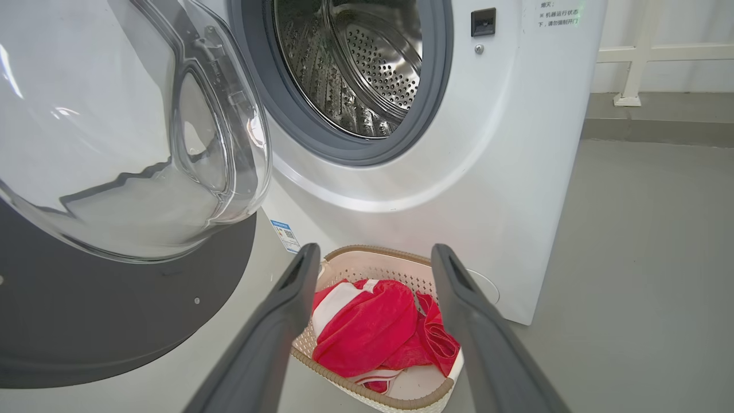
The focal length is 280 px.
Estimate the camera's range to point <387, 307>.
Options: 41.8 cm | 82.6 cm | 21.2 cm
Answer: 41.8 cm
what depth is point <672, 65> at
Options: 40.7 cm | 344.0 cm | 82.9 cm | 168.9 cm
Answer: 82.9 cm
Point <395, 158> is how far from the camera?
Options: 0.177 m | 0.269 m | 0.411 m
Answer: 0.411 m
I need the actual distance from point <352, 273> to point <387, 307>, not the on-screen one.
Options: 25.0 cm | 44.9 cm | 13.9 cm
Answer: 13.9 cm
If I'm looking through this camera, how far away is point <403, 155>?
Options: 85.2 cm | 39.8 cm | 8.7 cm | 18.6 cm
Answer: 39.8 cm
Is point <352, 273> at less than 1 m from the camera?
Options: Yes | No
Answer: Yes
